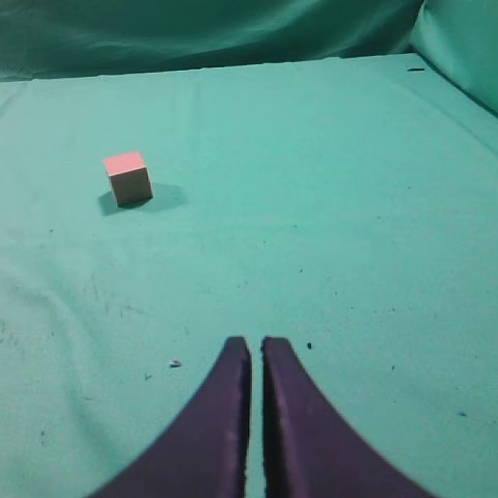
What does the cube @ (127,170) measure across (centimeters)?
2.8 cm
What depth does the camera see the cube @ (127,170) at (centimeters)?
I'd say 38.2 cm.
